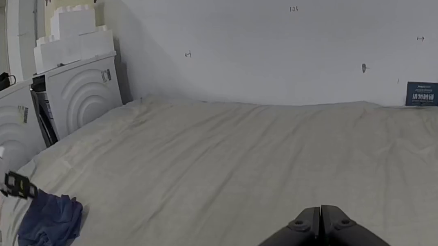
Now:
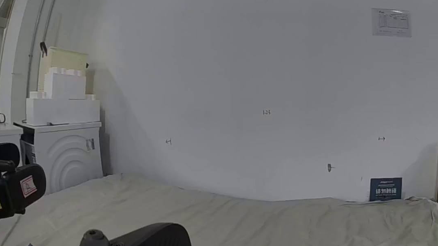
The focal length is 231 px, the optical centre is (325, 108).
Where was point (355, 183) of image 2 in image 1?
[390, 88]
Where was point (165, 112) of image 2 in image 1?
[182, 24]
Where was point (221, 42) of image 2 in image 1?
out of view
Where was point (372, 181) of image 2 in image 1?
[409, 85]
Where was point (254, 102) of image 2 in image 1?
[280, 0]
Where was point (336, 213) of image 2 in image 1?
[373, 116]
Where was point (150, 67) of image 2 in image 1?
out of view
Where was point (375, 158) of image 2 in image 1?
[412, 61]
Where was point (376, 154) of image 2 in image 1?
[414, 55]
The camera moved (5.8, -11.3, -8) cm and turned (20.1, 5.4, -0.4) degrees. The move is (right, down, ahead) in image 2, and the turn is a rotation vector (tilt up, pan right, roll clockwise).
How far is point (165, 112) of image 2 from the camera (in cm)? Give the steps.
In image 1: (182, 24)
Lens distortion: too large to triangulate
Depth ~ 119.9 cm
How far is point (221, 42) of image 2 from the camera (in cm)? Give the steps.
In image 1: out of view, so can't triangulate
Depth ~ 120.0 cm
